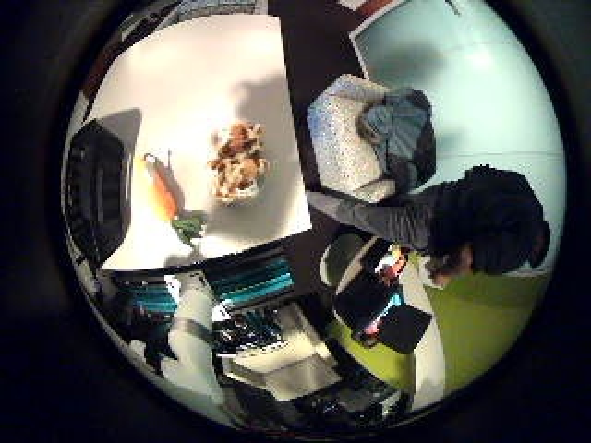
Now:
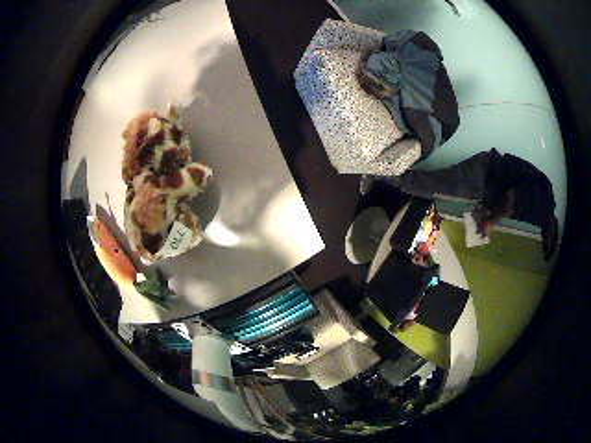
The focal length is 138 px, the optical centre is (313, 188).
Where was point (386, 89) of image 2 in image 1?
[377, 137]
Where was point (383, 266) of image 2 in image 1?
[351, 283]
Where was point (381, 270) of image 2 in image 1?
[349, 286]
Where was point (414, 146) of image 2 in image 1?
[391, 185]
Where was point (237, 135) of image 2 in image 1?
[279, 152]
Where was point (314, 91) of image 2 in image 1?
[320, 126]
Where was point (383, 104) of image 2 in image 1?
[372, 148]
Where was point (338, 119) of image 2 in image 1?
[334, 152]
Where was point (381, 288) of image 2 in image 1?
[347, 303]
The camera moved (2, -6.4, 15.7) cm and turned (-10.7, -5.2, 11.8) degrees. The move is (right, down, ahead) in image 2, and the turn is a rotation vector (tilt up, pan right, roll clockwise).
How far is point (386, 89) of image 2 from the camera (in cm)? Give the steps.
In image 1: (377, 137)
Lens distortion: too large to triangulate
Depth by eye ≈ 57.3 cm
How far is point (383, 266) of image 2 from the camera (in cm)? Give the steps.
In image 1: (351, 283)
Lens distortion: too large to triangulate
Depth by eye ≈ 70.5 cm
